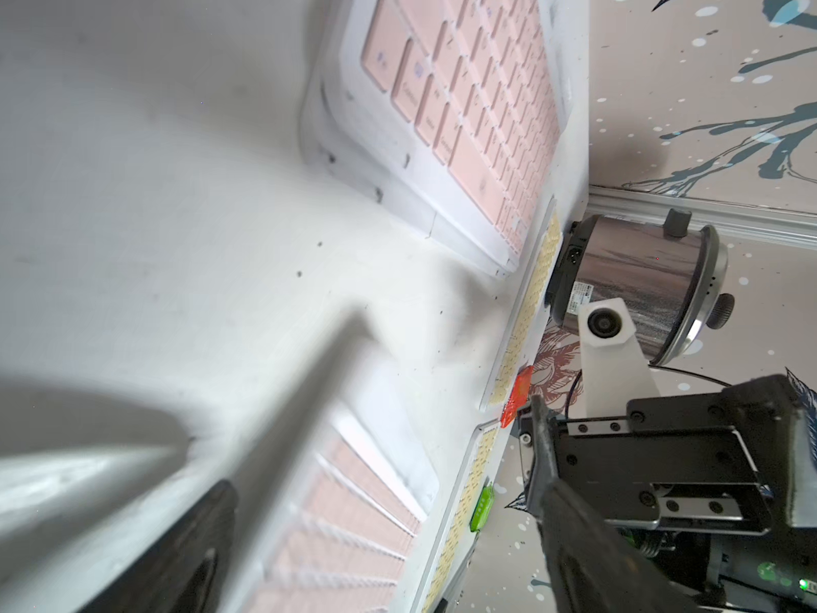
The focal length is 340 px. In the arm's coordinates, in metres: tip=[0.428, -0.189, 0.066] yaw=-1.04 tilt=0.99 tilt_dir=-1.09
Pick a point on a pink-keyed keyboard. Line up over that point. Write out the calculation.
Pink-keyed keyboard: at (452, 56)
Where the gripper would land: (273, 418)
Offset right in the picture ≈ 0.091 m
Offset up in the picture ≈ 0.101 m
Picture right, in the arm's axes = (cos(yaw), sin(yaw)) = (cos(-1.04), sin(-1.04)) = (0.506, -0.862)
Picture up, in the arm's axes = (-sin(yaw), cos(yaw)) = (0.862, 0.506)
Move = offset right × picture right + offset up × picture up = 0.091 × (0.506, -0.862) + 0.101 × (0.862, 0.506) = (0.133, -0.027) m
Goal = tip + move = (0.428, -0.189) + (0.133, -0.027) = (0.561, -0.216) m
Distance to move = √(0.133² + (-0.027)²) = 0.136 m
Lined up already (within 0.02 m)? 0.136 ≥ 0.02, so no
